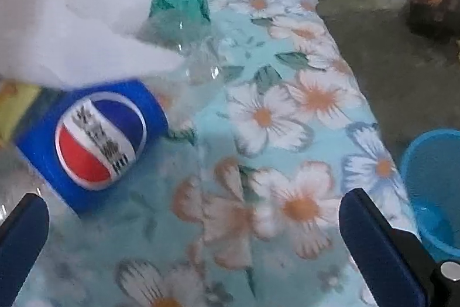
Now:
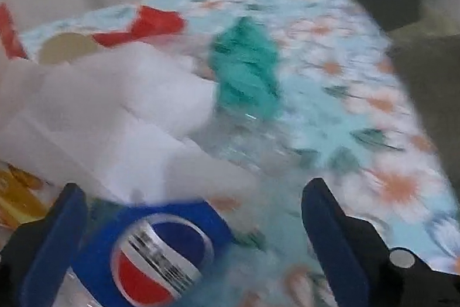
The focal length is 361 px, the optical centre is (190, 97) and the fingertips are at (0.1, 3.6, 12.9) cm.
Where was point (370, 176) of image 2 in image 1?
[292, 89]
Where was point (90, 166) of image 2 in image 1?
[37, 57]
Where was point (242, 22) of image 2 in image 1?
out of view
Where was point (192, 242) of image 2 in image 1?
[128, 120]
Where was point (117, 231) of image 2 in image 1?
[62, 110]
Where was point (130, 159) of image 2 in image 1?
[74, 50]
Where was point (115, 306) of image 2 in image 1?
[58, 181]
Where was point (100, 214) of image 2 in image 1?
[47, 98]
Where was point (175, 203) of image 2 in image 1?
[114, 82]
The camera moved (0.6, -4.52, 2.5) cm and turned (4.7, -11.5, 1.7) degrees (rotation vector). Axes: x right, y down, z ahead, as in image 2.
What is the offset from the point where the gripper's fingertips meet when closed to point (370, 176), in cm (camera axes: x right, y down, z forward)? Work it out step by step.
Same point in image 1: (292, 89)
Lens distortion: too large to triangulate
Depth by eye ≈ 23.7 cm
Right of the camera ≈ 13.2 cm
Down from the camera ≈ 5.8 cm
Offset = (right, down, depth) - fingertips = (13.2, 5.8, 23.7) - (0.1, 3.6, 12.9) = (13.1, 2.2, 10.8) cm
Between the fingers? no
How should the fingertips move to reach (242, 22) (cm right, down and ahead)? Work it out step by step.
Same point in image 1: out of view, so can't triangulate
Depth by eye ≈ 33.3 cm
Right of the camera = (x - centre x) · depth / focal length = (242 - 190) · 33.3 / 361 = 4.8 cm
Down from the camera = (y - centre y) · depth / focal length = (22 - 97) · 33.3 / 361 = -6.9 cm
Offset = (right, down, depth) - fingertips = (4.8, -6.9, 33.3) - (0.1, 3.6, 12.9) = (4.7, -10.5, 20.4) cm
Between the fingers? no
